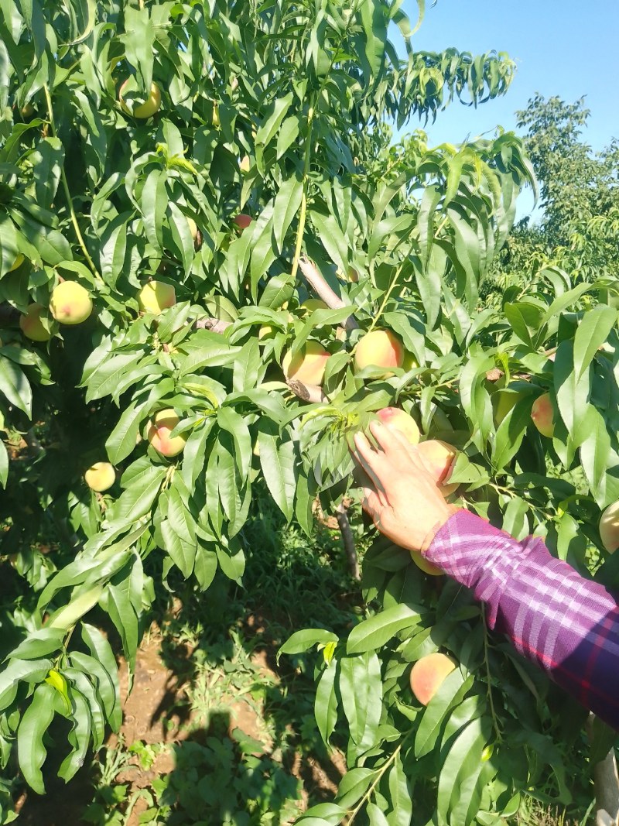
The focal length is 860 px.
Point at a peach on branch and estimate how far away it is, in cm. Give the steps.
Location: (439, 461)
Endpoints: (431, 439), (449, 494)
Size in pixels = sqrt((449 - 431)^2 + (494 - 439)^2) = 58 px
True size: about 7.0 cm
Depth = focal length * true size / size in pixels = 860 * 7.0 / 58 = 103.8 cm
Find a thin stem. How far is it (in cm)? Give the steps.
Location: (68, 193)
Endpoints: (45, 83), (100, 280)
Size in pixels = sqrt((100 - 45)^2 + (280 - 83)^2) = 205 px
True size: about 27.9 cm
Depth = focal length * true size / size in pixels = 860 * 27.9 / 205 = 117.0 cm
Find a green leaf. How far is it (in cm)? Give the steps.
Location: (35, 736)
Endpoints: (29, 786), (41, 683)
Size in pixels = sqrt((41 - 29)^2 + (786 - 683)^2) = 104 px
True size: about 11.5 cm
Depth = focal length * true size / size in pixels = 860 * 11.5 / 104 = 95.1 cm
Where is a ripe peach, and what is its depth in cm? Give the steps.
Location: (429, 676)
Endpoints: (416, 697), (443, 654)
Size in pixels = sqrt((443 - 416)^2 + (697 - 654)^2) = 51 px
True size: about 6.0 cm
Depth = focal length * true size / size in pixels = 860 * 6.0 / 51 = 101.2 cm
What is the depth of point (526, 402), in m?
0.988
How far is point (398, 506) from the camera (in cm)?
98.4
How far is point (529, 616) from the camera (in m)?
0.915
